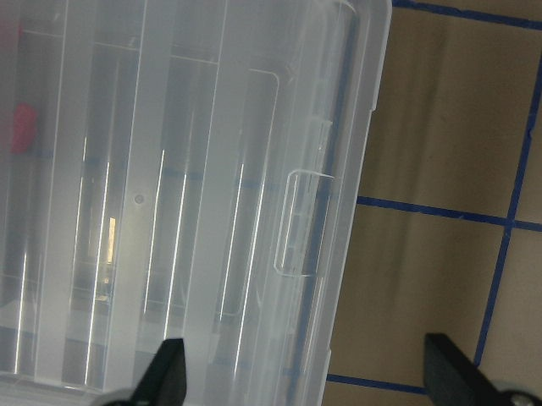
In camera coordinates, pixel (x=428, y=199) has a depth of 49.3 cm.
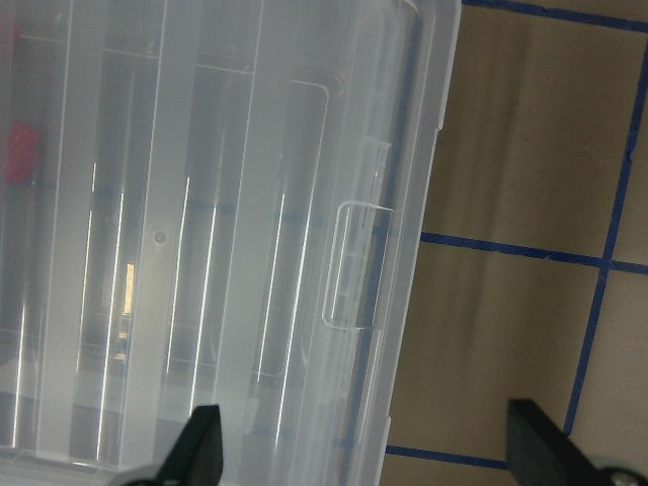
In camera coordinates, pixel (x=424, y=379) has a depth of 51.2 cm.
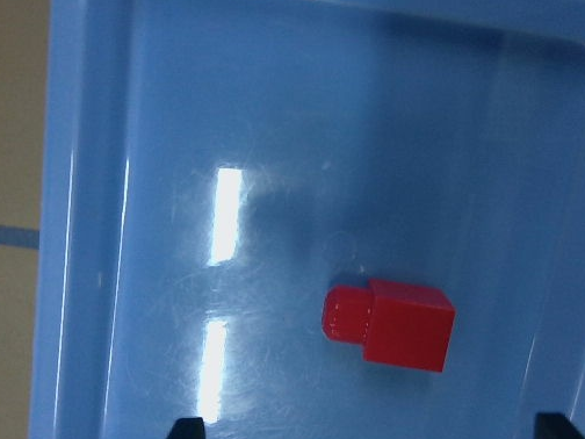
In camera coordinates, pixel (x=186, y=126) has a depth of 25.7 cm.
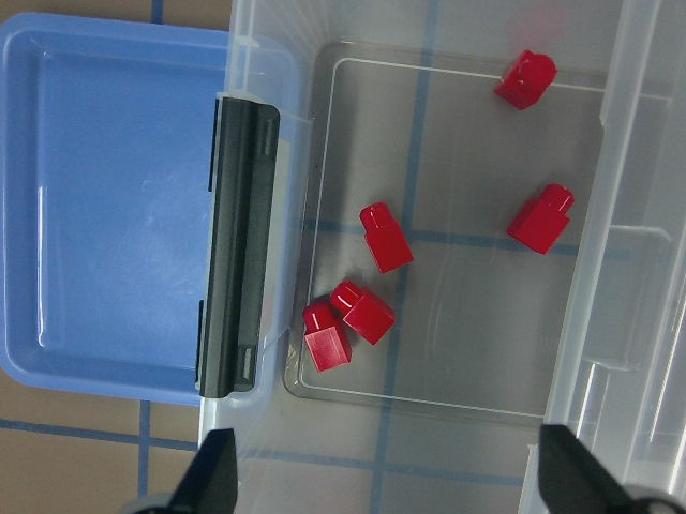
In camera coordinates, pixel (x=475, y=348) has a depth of 47.1 cm.
